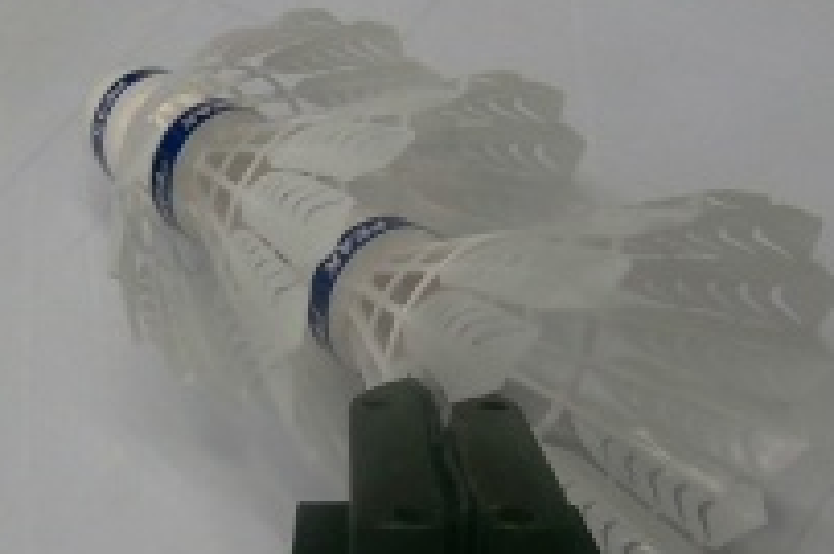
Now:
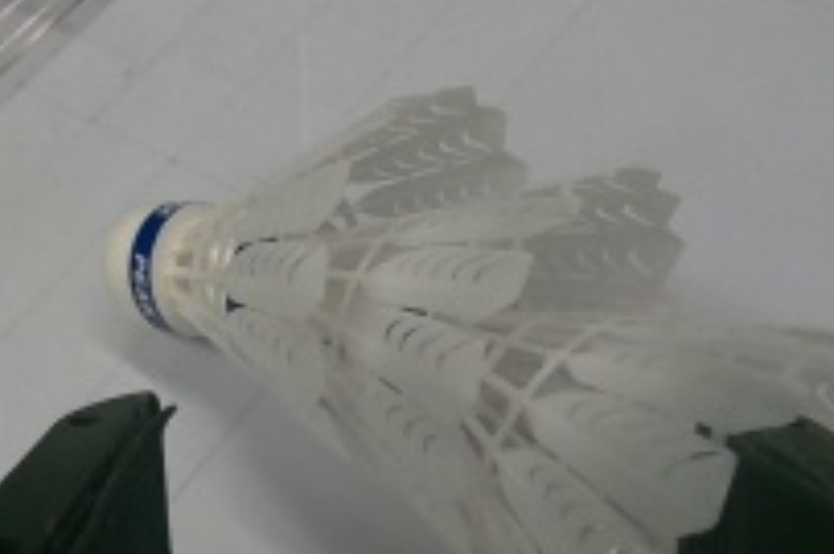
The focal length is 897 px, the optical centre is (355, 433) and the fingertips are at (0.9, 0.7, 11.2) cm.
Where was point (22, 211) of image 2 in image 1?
[53, 44]
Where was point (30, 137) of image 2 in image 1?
out of view
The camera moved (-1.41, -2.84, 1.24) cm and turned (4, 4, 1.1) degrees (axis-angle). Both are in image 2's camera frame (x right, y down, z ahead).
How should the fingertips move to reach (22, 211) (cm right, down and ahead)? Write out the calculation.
Same point in image 1: (53, 44)
Lens distortion: small
With the camera's turn undone = (53, 44) rotated by (-4, -4, -1.1) degrees = (-16, 114)
Shift in y = 114 − 211 = -97 px
Pixels from centre = 114 − 433 = -319 px
Depth = (focal length × move down − pixels from centre × move ahead) ÷ shift = (897 × (-2.84) − (-319) × 1.24) ÷ (-97) = (-2547.48 − (-395.56)) ÷ (-97) = -2151.92 ÷ (-97) = 22.2 cm
Right of the camera = (x − centre x) × depth ÷ focal length = (22 − 355) × 22.2 ÷ 897 = -8.2 cm
Down from the camera = (y − centre y) × depth ÷ focal length = (211 − 433) × 22.2 ÷ 897 = -5.5 cm
From the fingertips = (right, down, depth) − fingertips = (-8.2, -5.5, 22.2) − (0.9, 0.7, 11.2) = (-9.1, -6.2, 11.0) cm
Between the fingers? no
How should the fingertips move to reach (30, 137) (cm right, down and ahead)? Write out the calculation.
Same point in image 1: out of view, so can't triangulate
Depth by eye ≈ 22.5 cm
Right of the camera = (x − centre x) × depth ÷ focal length = (30 − 355) × 22.5 ÷ 897 = -8.2 cm
Down from the camera = (y − centre y) × depth ÷ focal length = (137 − 433) × 22.5 ÷ 897 = -7.4 cm
From the fingertips = (right, down, depth) − fingertips = (-8.2, -7.4, 22.5) − (0.9, 0.7, 11.2) = (-9.1, -8.1, 11.3) cm
Between the fingers? no
